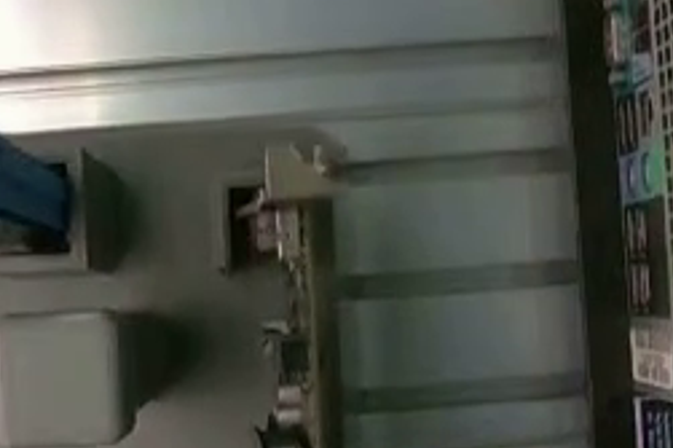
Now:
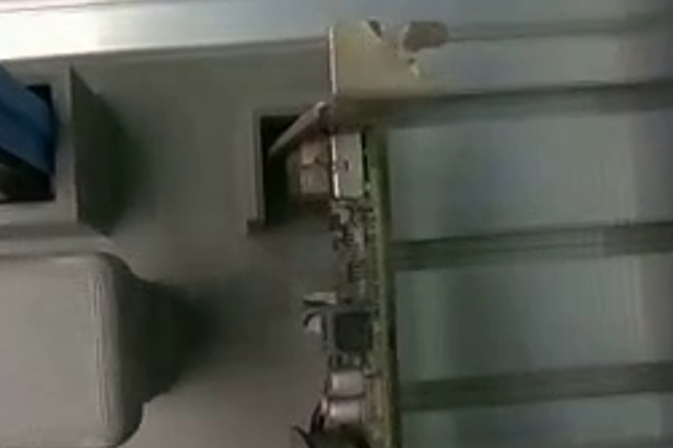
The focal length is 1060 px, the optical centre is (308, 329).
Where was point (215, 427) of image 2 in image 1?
[195, 426]
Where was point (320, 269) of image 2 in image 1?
[276, 302]
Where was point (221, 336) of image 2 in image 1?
[200, 354]
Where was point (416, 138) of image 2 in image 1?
[357, 195]
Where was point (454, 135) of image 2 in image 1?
[386, 193]
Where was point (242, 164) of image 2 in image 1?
[214, 223]
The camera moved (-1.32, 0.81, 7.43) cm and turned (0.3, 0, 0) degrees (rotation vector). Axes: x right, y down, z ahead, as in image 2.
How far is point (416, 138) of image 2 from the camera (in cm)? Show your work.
Match in image 1: (357, 195)
Lens distortion: small
With the camera's turn undone = (357, 195) rotated by (-0.3, 0, 0) degrees = (357, 201)
Shift in y = 201 - 138 = 63 px
Pixels from centre = 201 - 329 = -128 px
Depth = (focal length * move down - pixels from centre * move ahead) / shift = (1060 * 0.81 - (-128) * 7.43) / 63 = (858.6 - (-951.04)) / 63 = 1809.64 / 63 = 28.7 cm
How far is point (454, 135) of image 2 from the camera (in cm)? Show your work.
Match in image 1: (386, 193)
Lens distortion: small
With the camera's turn undone = (386, 193) rotated by (-0.3, 0, 0) degrees = (386, 199)
Shift in x = 386 - 454 = -68 px
Pixels from centre = 386 - 308 = 78 px
Depth = (focal length * move right - pixels from centre * move ahead) / shift = (1060 * (-1.32) - 78 * 7.43) / (-68) = (-1399.2 - 579.54) / (-68) = -1978.74 / (-68) = 29.1 cm
